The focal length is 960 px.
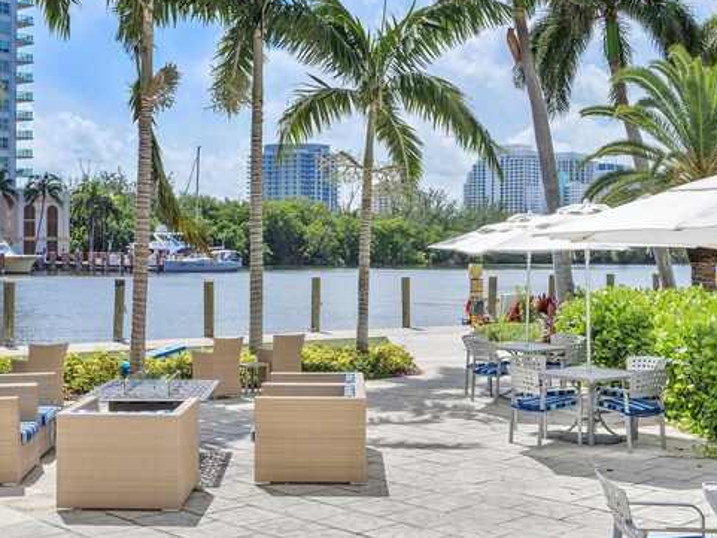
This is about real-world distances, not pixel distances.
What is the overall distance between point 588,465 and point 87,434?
179 inches

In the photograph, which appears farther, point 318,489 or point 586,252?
point 586,252

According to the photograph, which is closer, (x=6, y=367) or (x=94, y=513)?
(x=94, y=513)

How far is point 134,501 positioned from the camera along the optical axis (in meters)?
7.10

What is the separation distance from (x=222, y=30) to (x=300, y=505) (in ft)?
33.8

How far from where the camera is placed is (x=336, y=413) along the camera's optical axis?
7.83 metres

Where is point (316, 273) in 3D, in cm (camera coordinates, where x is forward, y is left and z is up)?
(7979, 346, -37)

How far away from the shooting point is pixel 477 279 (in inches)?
1095

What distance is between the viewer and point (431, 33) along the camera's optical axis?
52.8ft

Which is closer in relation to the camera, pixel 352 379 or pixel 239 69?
pixel 352 379

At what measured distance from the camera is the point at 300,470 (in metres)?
7.92

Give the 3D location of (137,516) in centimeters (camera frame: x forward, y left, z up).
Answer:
(698, 159, -179)

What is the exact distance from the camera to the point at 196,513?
7111 millimetres

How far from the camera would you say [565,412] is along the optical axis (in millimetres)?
12214

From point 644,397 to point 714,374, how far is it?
71 cm

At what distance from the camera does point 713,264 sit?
1806 centimetres

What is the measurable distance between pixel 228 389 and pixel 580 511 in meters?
6.68

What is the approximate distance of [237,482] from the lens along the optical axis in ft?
26.6

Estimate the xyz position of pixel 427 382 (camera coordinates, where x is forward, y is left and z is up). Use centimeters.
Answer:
(1495, -106, -175)

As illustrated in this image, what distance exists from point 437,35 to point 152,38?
17.3 ft

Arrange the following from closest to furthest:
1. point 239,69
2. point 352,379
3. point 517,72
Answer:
point 352,379 → point 239,69 → point 517,72

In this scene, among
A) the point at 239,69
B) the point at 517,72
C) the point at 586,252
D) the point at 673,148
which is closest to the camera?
the point at 586,252

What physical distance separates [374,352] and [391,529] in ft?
29.5
